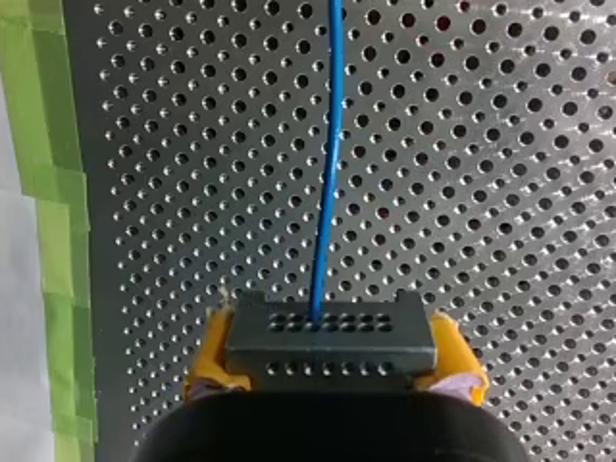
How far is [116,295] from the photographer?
45.7cm

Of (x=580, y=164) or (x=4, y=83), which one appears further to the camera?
(x=4, y=83)

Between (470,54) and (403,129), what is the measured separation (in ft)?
0.190

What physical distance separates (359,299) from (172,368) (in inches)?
6.76

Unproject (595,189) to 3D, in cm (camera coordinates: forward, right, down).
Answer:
(35.6, 17.8, -2.6)

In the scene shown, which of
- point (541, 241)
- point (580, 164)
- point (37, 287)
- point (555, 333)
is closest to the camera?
point (580, 164)

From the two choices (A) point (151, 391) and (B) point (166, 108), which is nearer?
(B) point (166, 108)

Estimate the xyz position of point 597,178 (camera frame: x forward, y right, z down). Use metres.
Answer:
(0.353, 0.177, -0.032)

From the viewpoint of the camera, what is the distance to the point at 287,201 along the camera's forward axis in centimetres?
39.7

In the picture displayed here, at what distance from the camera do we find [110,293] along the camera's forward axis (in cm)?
45.8

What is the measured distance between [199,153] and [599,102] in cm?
25.1

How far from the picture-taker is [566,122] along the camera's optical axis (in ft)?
1.126

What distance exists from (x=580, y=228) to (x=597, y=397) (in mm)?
137

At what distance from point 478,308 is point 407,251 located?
0.067 m

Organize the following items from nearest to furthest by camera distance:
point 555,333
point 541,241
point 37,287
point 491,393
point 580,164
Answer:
point 580,164
point 541,241
point 555,333
point 491,393
point 37,287

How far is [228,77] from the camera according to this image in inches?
14.59

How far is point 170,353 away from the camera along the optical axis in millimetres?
471

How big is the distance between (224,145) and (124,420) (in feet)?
0.908

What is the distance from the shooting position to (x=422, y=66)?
34.6 centimetres

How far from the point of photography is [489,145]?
35.7 centimetres

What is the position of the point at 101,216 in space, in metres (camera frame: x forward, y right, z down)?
(0.430, -0.152, -0.010)

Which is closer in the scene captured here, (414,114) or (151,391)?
(414,114)

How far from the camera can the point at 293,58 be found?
0.358m
